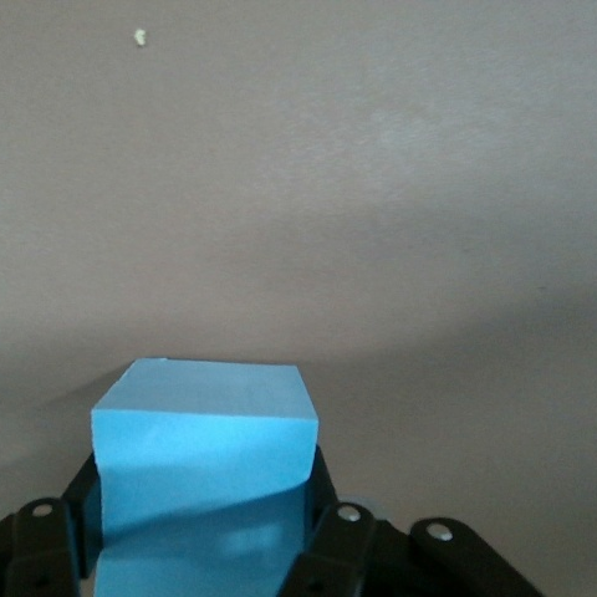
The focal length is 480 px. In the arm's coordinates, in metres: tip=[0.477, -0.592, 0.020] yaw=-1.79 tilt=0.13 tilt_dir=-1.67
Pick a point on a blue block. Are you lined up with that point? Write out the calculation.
Blue block: pixel (207, 438)
Spot straight below the gripper: (208, 486)
Offset right in the picture ≈ -0.001 m
Offset up in the picture ≈ 0.028 m
Picture right, in the arm's axes = (cos(yaw), sin(yaw)) = (cos(-1.79), sin(-1.79)) = (-0.217, -0.976)
Picture up, in the arm's axes = (-sin(yaw), cos(yaw)) = (0.976, -0.217)
Move = offset right · picture right + offset up · picture up = -0.001 · (-0.217, -0.976) + 0.028 · (0.976, -0.217) = (0.028, -0.005) m
Goal = tip + move = (0.477, -0.592) + (0.028, -0.005) = (0.505, -0.597) m
Distance to move = √(0.028² + (-0.005)²) = 0.028 m
Lined up (within 0.02 m)? 0.028 ≥ 0.02, so no
